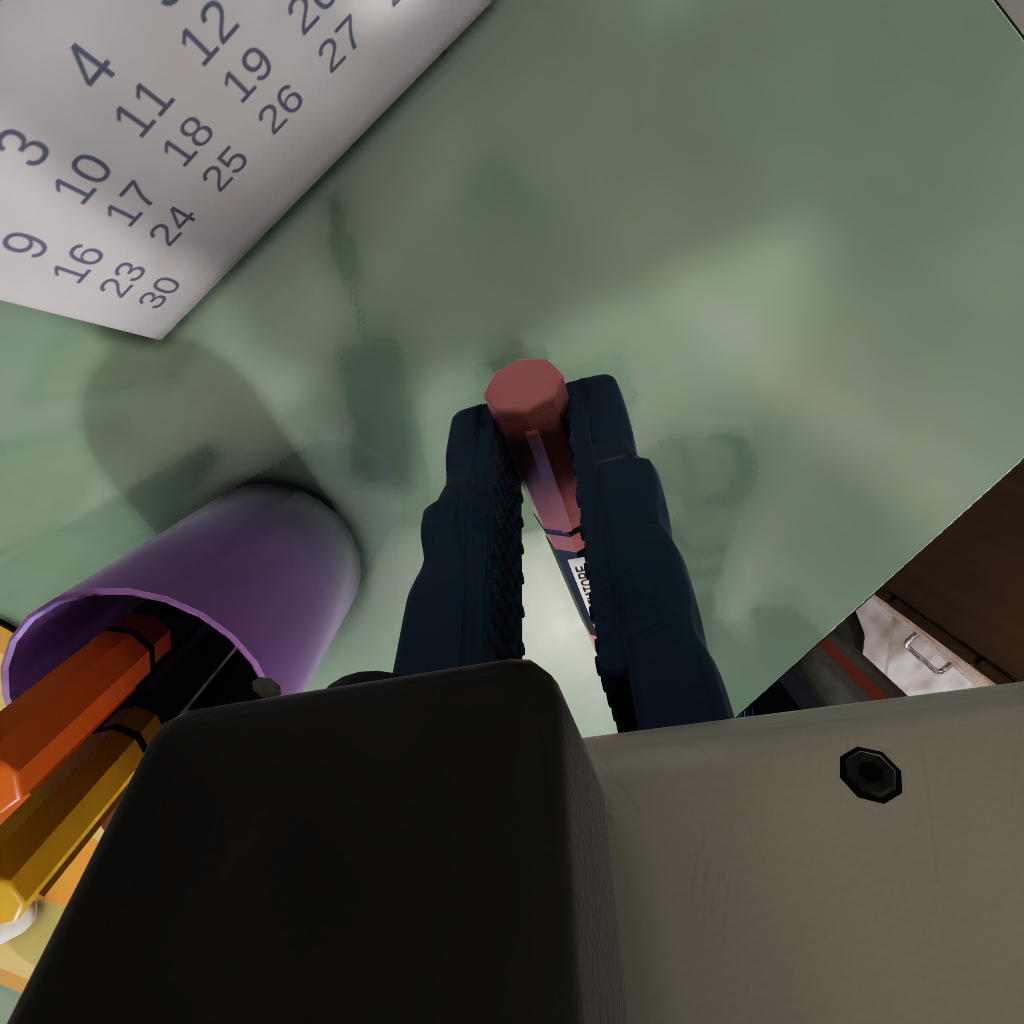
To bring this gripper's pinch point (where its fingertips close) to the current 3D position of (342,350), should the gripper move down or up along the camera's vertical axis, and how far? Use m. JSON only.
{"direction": "up", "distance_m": 0.046}

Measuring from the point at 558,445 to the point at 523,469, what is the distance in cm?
1.1

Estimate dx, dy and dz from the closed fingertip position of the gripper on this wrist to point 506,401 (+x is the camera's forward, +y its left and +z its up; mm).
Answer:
(-22, 1, 4)

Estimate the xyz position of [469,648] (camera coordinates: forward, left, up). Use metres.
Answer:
(0.079, 0.006, -0.019)

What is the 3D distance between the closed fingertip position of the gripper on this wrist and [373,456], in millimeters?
117

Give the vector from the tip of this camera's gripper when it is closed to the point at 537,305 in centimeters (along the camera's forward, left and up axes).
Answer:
(8.2, -1.0, 6.2)

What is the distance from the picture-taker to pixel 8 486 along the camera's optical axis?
0.239m

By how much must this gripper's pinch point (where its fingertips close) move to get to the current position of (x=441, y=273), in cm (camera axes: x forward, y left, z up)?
(7.8, 2.7, 7.3)

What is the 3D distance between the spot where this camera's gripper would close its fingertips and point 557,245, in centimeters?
11.3

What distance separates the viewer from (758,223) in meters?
0.209

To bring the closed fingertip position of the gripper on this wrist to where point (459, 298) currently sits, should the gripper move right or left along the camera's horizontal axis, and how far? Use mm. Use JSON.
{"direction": "left", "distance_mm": 21}

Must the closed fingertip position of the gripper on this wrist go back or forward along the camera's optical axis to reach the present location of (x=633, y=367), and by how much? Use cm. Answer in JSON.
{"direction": "forward", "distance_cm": 9.0}

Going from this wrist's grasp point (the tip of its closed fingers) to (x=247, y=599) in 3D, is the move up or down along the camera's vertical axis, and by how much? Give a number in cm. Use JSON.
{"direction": "down", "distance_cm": 4.4}

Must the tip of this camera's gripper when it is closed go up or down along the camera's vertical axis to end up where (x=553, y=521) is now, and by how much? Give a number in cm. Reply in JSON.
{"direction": "down", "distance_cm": 2.1}

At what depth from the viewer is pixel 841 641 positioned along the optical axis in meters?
0.762

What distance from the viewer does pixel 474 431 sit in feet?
0.395

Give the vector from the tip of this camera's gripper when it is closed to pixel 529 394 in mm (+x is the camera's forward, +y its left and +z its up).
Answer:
(-22, -3, 5)

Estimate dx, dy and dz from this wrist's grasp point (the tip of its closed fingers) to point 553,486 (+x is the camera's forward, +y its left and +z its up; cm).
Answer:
(-0.8, -0.9, -1.3)

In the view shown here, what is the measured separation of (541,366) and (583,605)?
8.9 centimetres
